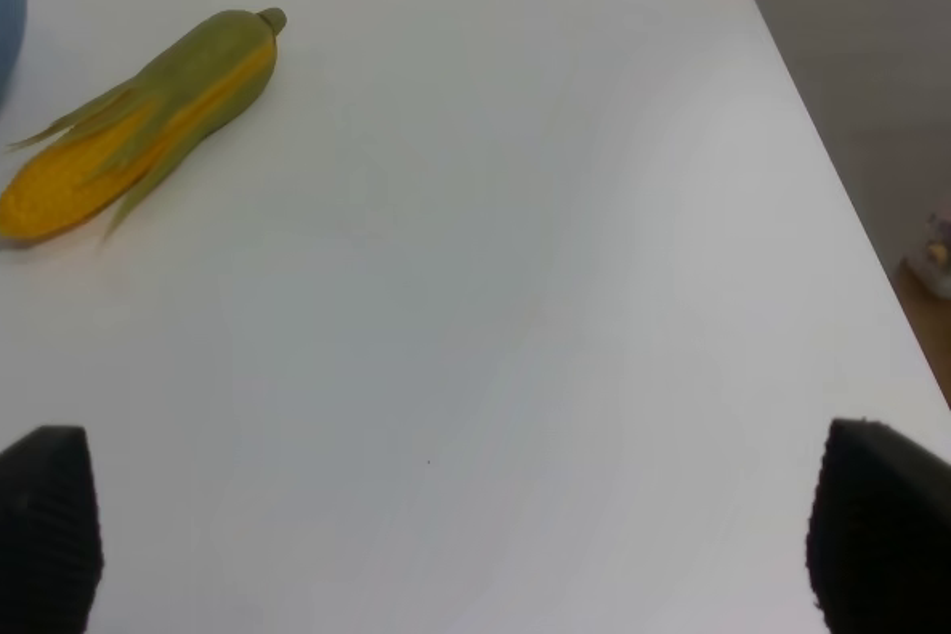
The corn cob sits 0.40 m from the gripper's fingertips.
